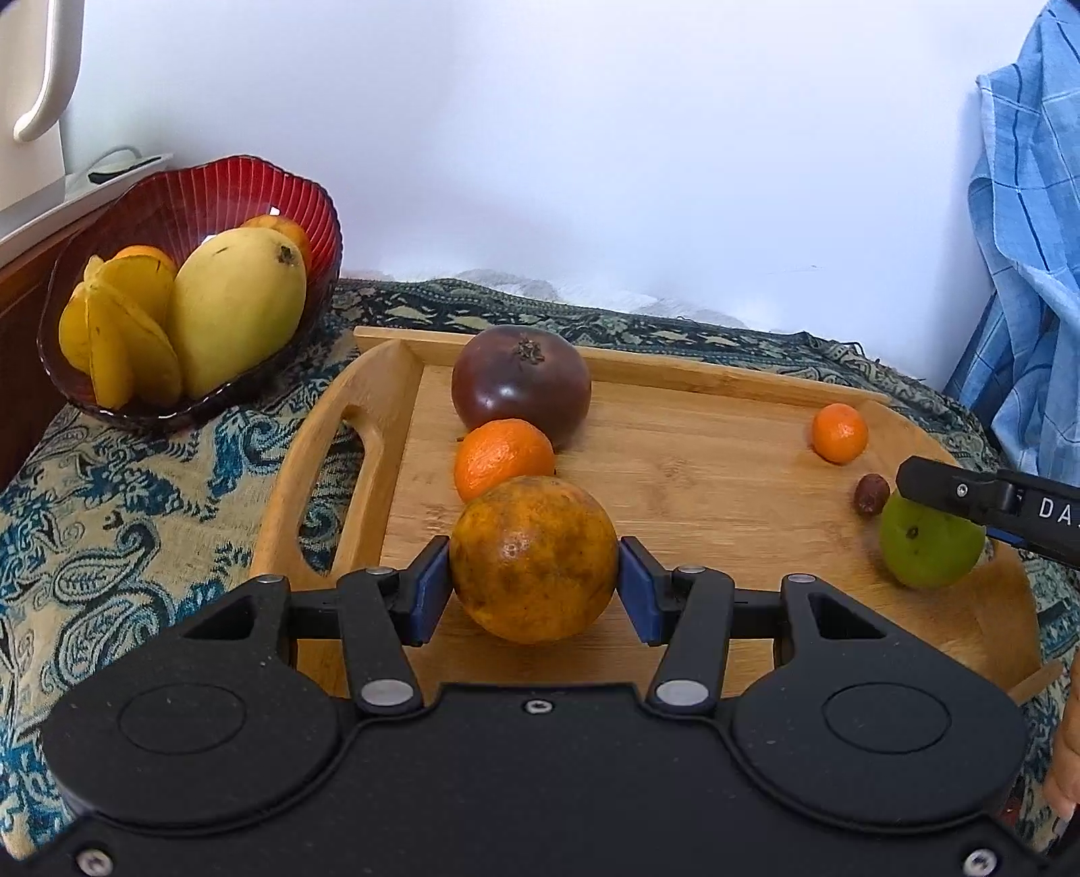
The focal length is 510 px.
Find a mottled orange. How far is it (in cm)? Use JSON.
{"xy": [534, 558], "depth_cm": 12.4}
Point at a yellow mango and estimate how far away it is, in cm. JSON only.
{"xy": [233, 306], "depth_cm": 21.1}
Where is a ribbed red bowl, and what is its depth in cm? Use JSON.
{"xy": [195, 202], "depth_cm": 28.2}
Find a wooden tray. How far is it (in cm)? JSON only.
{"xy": [709, 378], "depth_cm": 30.0}
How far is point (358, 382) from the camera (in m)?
0.219
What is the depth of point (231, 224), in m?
0.293
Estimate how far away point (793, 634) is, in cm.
7.2
